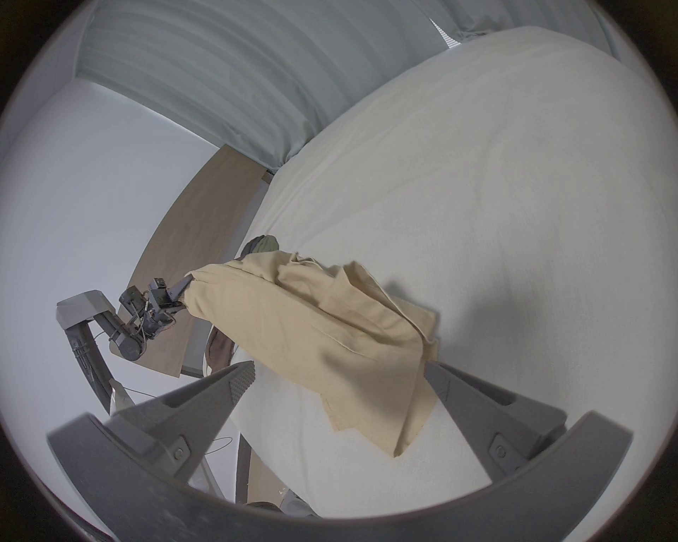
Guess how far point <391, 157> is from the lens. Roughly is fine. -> 32 cm
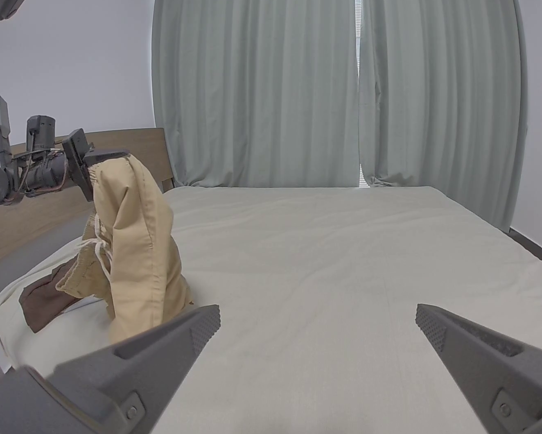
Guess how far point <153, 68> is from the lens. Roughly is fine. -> 134 cm
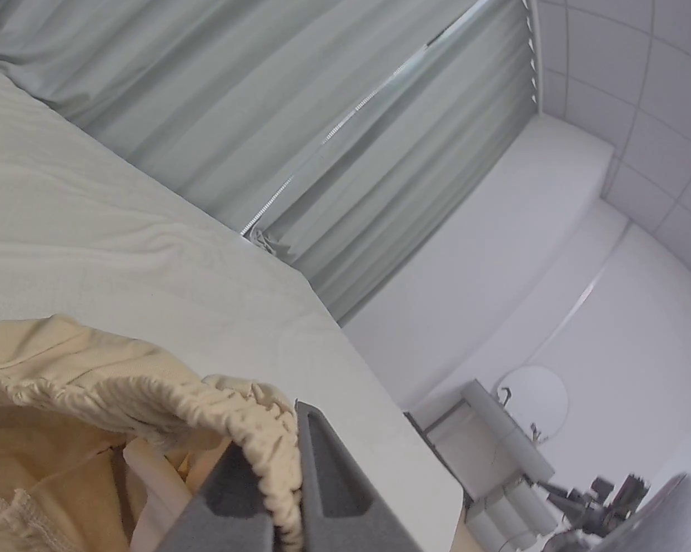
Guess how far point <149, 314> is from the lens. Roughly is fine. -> 41 cm
